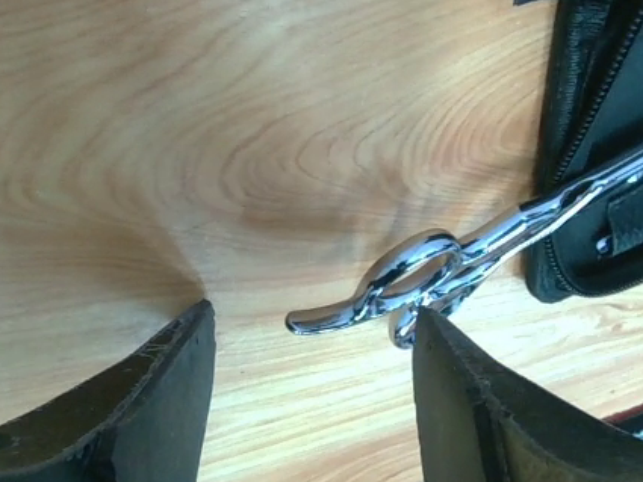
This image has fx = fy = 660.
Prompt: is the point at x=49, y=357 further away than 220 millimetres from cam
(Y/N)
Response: N

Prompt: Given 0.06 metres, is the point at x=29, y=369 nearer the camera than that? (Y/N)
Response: N

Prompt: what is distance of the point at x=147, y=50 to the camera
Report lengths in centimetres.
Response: Approximately 10.7 centimetres.

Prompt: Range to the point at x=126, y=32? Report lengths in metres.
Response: The point at x=126, y=32 sits about 0.104 metres away.

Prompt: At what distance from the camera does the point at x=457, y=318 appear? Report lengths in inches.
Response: Approximately 7.9 inches.

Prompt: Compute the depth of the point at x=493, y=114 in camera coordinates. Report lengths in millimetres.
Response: I'd say 153 millimetres.

